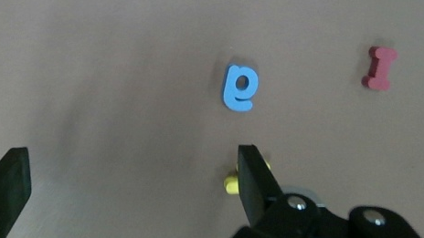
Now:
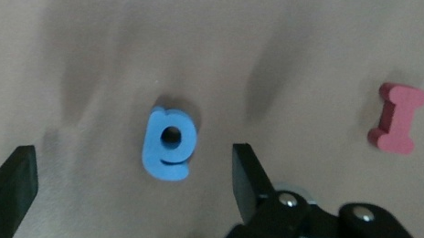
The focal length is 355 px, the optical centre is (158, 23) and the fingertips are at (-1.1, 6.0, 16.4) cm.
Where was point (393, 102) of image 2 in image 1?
[377, 58]
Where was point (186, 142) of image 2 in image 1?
[252, 85]
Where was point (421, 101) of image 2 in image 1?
[394, 57]
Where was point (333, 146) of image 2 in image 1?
[340, 87]
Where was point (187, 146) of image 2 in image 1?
[253, 87]
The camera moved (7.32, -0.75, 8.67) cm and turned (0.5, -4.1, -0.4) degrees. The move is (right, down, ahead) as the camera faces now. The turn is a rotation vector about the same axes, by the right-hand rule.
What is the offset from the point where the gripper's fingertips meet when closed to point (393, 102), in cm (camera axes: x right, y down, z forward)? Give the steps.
Match in image 1: (377, 58)
Lens distortion: small
Without the rotation = (377, 58) rotated by (-0.5, 4.1, 0.4) degrees = (414, 65)
Disparity in y = 65 - 102 = -37 px
Pixels from centre = 65 - 23 = 42 px
Depth = (focal length * move down - pixels from centre * move ahead) / disparity = (355 * (-0.75) - 42 * 8.67) / (-37) = (-266.25 - 364.14) / (-37) = -630.39 / (-37) = 17.0 cm
Right of the camera: about 11.4 cm
Down from the camera: about 3.9 cm
Offset = (right, down, depth) - fingertips = (11.4, 3.9, 17.0) - (-1.1, 6.0, 16.4) = (12.5, -2.1, 0.6) cm
Is that point where the fingertips would close? no
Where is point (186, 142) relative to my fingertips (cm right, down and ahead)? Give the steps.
Match in image 1: (252, 85)
Lens distortion: small
Without the rotation = (252, 85) rotated by (-0.5, 4.1, 0.4) degrees = (279, 90)
Disparity in x = 279 - 186 = 93 px
Pixels from centre = 279 - 158 = 121 px
Depth = (focal length * move right - pixels from centre * move ahead) / disparity = (355 * 7.32 - 121 * 8.67) / 93 = (2598.6 - 1049.07) / 93 = 1549.53 / 93 = 16.7 cm
Right of the camera = (x - centre x) * depth / focal length = (186 - 158) * 16.7 / 355 = 1.3 cm
Down from the camera = (y - centre y) * depth / focal length = (142 - 23) * 16.7 / 355 = 5.6 cm
Offset = (right, down, depth) - fingertips = (1.3, 5.6, 16.7) - (-1.1, 6.0, 16.4) = (2.4, -0.4, 0.3) cm
Is that point where the fingertips would close? maybe
